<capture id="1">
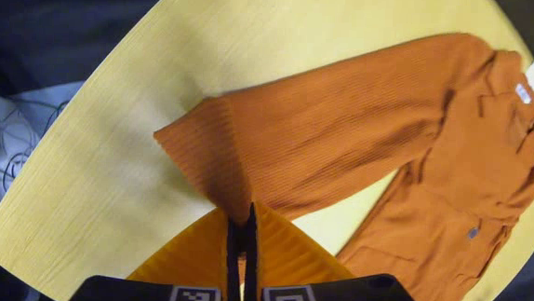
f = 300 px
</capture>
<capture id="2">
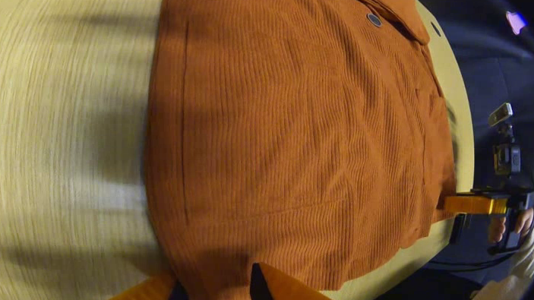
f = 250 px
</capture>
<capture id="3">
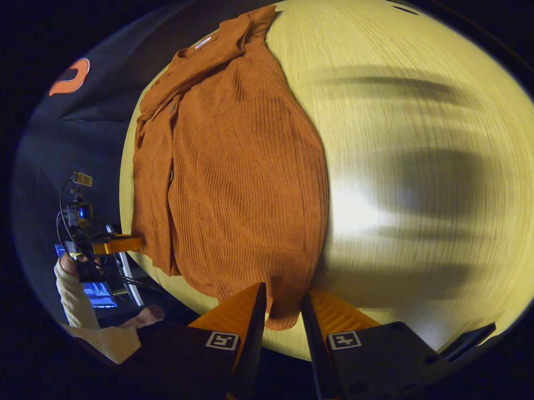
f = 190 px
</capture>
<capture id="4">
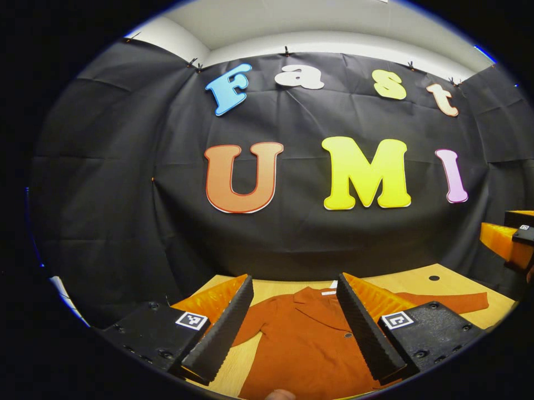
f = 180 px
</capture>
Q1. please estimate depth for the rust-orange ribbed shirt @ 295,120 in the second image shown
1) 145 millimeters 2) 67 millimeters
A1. 1

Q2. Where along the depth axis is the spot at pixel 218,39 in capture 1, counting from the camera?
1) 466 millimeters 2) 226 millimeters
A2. 2

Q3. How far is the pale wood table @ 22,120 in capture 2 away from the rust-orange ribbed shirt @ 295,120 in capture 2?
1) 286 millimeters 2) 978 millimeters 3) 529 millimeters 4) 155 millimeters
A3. 4

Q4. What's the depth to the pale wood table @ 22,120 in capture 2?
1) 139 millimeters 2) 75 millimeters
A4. 2

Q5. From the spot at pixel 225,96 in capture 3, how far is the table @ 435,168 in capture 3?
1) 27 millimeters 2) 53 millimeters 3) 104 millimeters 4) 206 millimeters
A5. 4

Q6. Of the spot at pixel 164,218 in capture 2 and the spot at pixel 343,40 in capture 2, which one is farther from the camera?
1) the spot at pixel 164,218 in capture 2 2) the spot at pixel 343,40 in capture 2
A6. 2

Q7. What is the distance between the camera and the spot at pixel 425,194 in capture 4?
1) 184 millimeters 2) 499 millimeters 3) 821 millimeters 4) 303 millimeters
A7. 2

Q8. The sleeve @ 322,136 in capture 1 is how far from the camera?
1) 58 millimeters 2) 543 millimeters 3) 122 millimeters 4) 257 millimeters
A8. 4

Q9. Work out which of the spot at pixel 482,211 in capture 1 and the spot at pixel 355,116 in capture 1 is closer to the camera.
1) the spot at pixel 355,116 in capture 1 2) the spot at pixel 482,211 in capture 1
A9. 1

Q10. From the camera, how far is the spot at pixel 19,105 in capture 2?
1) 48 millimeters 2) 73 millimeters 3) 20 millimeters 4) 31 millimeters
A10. 2

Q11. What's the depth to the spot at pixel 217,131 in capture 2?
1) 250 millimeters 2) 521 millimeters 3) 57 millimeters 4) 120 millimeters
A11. 4

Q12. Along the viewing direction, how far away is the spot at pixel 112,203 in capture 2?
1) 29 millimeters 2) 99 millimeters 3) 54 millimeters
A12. 2

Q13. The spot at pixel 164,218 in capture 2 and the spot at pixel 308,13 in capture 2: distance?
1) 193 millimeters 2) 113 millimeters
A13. 1

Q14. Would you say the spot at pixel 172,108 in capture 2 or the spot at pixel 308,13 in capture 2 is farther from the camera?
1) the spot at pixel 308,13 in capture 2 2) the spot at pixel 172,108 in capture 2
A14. 1

